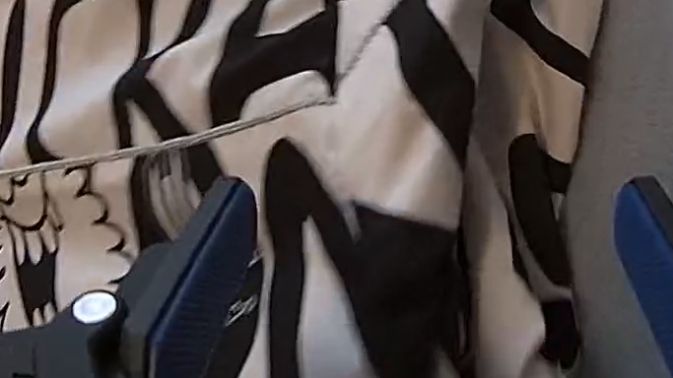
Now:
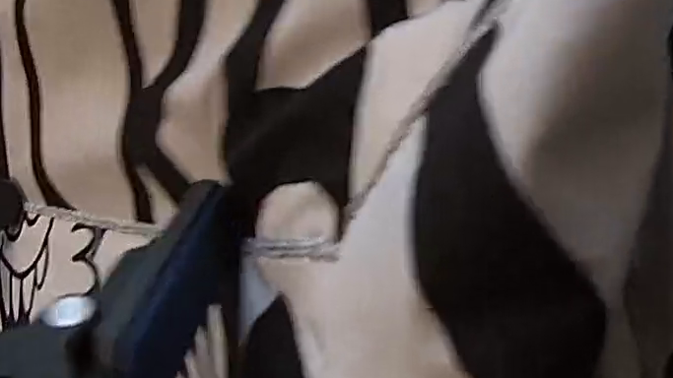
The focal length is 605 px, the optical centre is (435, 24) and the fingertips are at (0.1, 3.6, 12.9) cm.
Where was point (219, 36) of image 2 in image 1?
[222, 16]
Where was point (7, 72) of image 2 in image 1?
[25, 72]
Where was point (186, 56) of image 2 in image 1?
[191, 32]
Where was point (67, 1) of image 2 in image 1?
[103, 11]
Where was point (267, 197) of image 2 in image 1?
[271, 84]
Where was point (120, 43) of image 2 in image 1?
[137, 35]
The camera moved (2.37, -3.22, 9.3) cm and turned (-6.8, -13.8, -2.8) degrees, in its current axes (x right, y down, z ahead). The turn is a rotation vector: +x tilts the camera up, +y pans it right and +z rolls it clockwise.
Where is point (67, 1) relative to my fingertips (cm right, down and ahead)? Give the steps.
Match in image 1: (103, 11)
Lens distortion: noticeable, but triangulation still works here
Without the rotation = (103, 11) rotated by (6.8, 13.8, 2.8) degrees = (274, -69)
Disparity in x = 274 − 67 = 207 px
Pixels from centre = 274 − 435 = -161 px
Depth = (focal length × move right − pixels from centre × move ahead) ÷ disparity = (605 × 2.37 − (-161) × 9.3) ÷ 207 = (1433.85 − (-1497.3)) ÷ 207 = 2931.15 ÷ 207 = 14.2 cm
Right of the camera ≈ -10.0 cm
Down from the camera ≈ -0.6 cm
Offset = (right, down, depth) − fingertips = (-10.0, -0.6, 14.2) − (0.1, 3.6, 12.9) = (-10.1, -4.2, 1.3) cm
Would closing now pinch that exact spot? no
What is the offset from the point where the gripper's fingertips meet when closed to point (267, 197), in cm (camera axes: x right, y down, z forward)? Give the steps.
Match in image 1: (271, 84)
Lens distortion: noticeable, but triangulation still works here
Without the rotation = (271, 84) rotated by (6.8, 13.8, 2.8) degrees = (420, 7)
Disparity in y = 7 − 197 = -190 px
Pixels from centre = 7 − 24 = -17 px
Depth = (focal length × move down − pixels from centre × move ahead) ÷ disparity = (605 × (-3.22) − (-17) × 9.3) ÷ (-190) = (-1948.1 − (-158.1)) ÷ (-190) = -1790 ÷ (-190) = 9.4 cm
Right of the camera ≈ -2.8 cm
Down from the camera ≈ 2.9 cm
Offset = (right, down, depth) − fingertips = (-2.8, 2.9, 9.4) − (0.1, 3.6, 12.9) = (-2.9, -0.7, -3.5) cm
Would closing now pinch that exact spot? maybe
